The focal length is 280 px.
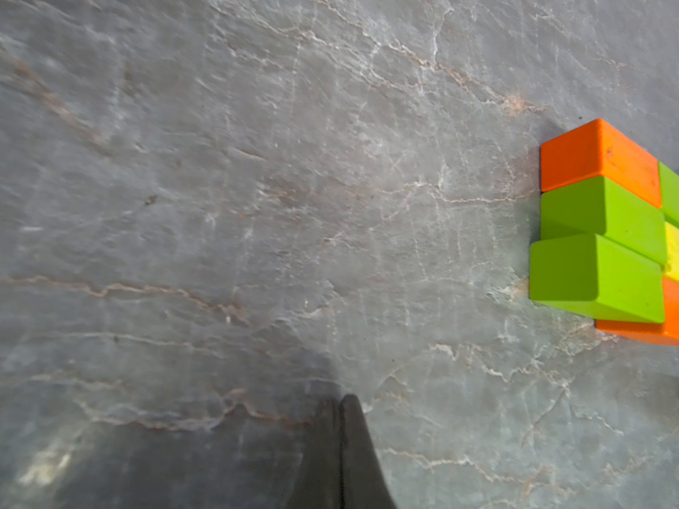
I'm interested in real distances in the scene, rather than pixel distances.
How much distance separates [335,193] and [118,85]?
7.6 cm

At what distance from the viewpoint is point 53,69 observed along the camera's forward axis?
0.079 meters

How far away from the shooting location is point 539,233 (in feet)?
0.535

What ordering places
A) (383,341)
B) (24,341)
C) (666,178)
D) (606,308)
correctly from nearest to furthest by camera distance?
(24,341)
(383,341)
(606,308)
(666,178)

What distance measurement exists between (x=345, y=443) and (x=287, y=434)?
2.9 cm

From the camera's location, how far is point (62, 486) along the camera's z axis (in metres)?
0.070

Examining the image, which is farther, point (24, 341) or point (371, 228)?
point (371, 228)

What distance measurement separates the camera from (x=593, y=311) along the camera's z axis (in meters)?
0.150

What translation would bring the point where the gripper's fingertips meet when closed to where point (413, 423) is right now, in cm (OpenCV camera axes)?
(3.2, 1.3, 1.9)

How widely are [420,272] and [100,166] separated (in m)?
0.118

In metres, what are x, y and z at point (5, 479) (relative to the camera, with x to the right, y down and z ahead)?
(-0.080, 0.050, 0.066)

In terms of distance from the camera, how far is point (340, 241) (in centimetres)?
11.1

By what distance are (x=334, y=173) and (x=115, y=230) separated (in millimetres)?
75

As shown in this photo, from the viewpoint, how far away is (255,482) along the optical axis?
3.50 inches

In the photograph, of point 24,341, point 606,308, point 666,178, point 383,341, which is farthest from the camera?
point 666,178

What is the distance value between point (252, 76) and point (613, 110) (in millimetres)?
272

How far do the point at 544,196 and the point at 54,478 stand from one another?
0.741 feet

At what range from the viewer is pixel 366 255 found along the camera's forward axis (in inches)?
4.52

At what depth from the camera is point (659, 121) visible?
10.25 inches

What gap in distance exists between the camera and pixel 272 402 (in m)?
0.093

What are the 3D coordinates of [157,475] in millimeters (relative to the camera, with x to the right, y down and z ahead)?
(-51, 58, 79)

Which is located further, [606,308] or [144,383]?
[606,308]

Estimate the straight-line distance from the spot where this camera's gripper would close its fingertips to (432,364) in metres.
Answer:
0.050

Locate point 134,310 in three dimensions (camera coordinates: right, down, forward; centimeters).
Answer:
(-5.9, 1.5, 8.0)

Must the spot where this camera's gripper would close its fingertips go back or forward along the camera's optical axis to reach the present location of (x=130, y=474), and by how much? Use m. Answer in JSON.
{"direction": "back", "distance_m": 0.020}

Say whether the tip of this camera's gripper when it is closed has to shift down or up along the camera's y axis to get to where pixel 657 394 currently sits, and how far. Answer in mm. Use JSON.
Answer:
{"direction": "down", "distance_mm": 38}

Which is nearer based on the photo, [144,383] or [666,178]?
[144,383]
